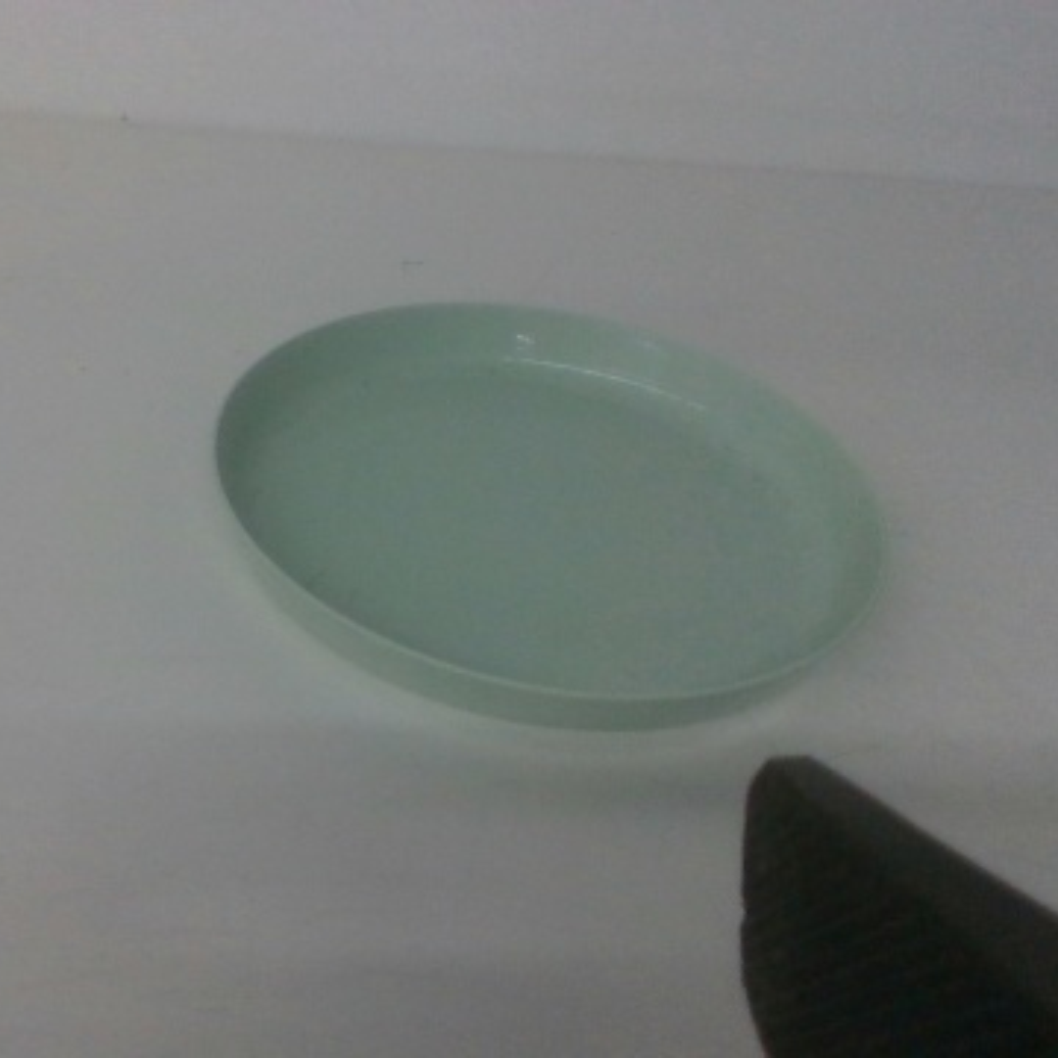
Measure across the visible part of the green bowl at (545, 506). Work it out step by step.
Physical size ≈ 18.0 cm
Edge pixels: (220, 464), (878, 573)
Size in the image = √((878 − 220)² + (573 − 464)²) = 667 px
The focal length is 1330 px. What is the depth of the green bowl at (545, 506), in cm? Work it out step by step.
Distance from the camera = focal length × physical size ÷ size in the image = 1330 × 18.0 ÷ 667 = 35.9 cm
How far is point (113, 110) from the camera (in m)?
0.595
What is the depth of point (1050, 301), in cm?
53.2
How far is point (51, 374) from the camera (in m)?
0.425
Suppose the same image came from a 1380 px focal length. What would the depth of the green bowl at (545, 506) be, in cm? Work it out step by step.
Distance from the camera = focal length × physical size ÷ size in the image = 1380 × 18.0 ÷ 667 = 37.2 cm
